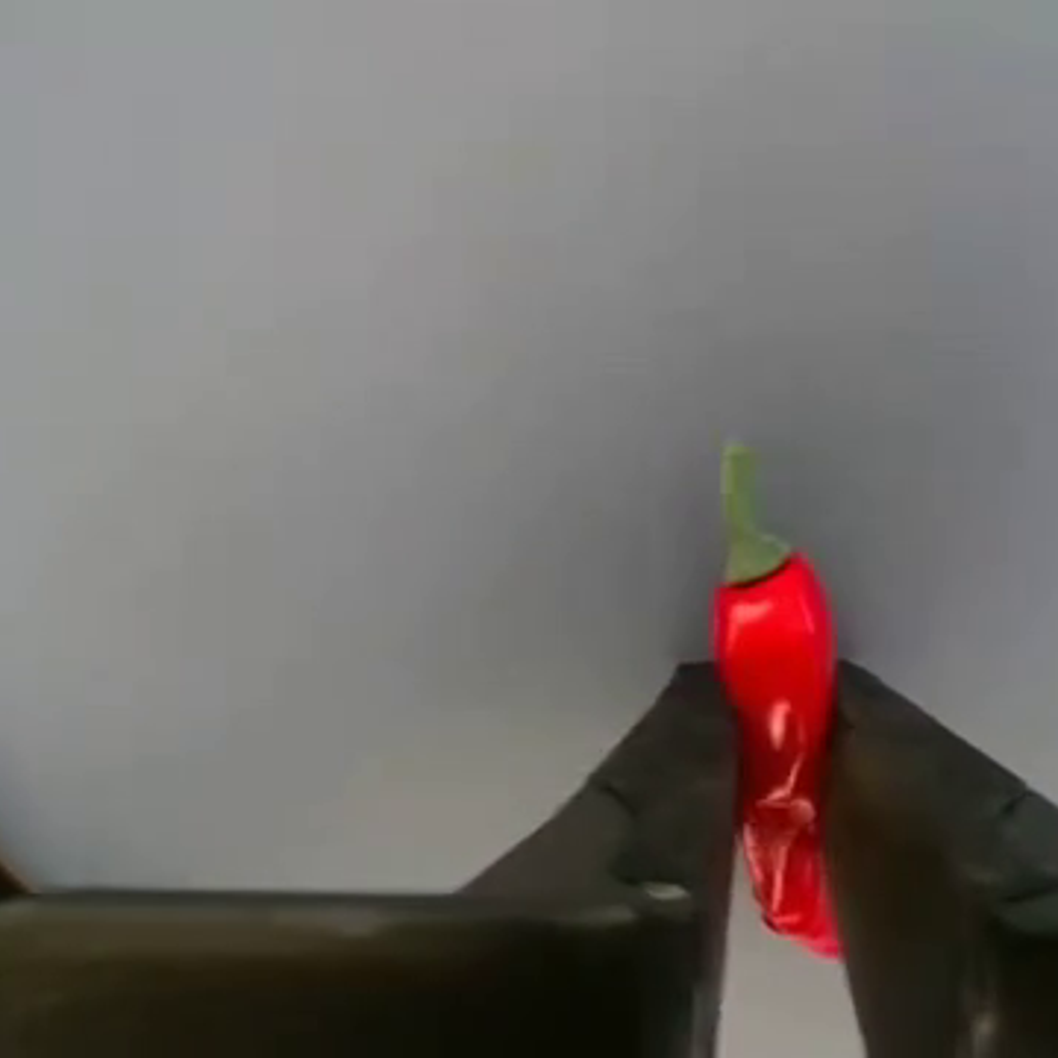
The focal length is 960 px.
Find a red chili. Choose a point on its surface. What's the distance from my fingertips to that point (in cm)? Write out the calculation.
Where the fingertips would meet: pixel (746, 704), depth ≈ 11.0 cm
Red chili: pixel (774, 700), depth ≈ 9.5 cm
Ahead = object depth - fingertip depth = 9.5 - 11.0 = -1.5 cm
Right of the fingertips ≈ 0.1 cm
Down from the fingertips ≈ -0.3 cm
Total distance = sqrt(ahead^2 + right^2 + down^2) = sqrt((-1.5)^2 + 0.1^2 + (-0.3)^2) = 1.5 cm
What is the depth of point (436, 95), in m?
0.094
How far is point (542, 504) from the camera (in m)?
0.109
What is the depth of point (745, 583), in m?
0.098
